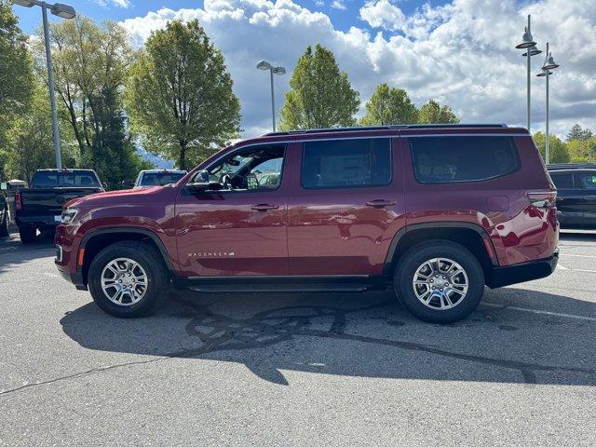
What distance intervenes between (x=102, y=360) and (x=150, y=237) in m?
1.46

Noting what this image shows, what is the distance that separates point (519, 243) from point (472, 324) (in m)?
0.94

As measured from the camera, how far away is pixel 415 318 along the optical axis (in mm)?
4816

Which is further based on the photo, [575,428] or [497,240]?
[497,240]

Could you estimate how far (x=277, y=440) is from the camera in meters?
2.68

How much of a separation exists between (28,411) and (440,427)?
2725mm

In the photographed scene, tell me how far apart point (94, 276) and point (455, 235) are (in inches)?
154

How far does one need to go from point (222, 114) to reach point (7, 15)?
1125 centimetres

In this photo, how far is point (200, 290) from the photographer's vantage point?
4.78 meters

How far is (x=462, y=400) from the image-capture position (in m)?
3.09

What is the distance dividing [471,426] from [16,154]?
146 ft

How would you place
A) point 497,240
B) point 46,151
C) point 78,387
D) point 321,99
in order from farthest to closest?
point 46,151
point 321,99
point 497,240
point 78,387

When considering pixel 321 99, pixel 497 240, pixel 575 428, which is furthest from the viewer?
pixel 321 99

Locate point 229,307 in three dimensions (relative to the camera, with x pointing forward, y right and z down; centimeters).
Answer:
(539, -82, 100)

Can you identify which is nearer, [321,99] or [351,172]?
[351,172]

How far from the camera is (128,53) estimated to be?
38.2 meters

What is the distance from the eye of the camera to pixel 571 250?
9125 mm

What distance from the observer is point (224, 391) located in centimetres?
330

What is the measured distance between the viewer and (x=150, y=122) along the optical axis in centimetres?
2650

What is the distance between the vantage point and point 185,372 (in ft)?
11.9

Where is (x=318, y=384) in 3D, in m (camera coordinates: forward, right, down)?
(3.39, 0.16, 1.20)

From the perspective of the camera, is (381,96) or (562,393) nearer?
(562,393)

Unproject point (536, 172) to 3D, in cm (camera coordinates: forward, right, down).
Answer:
(452, 239, -51)
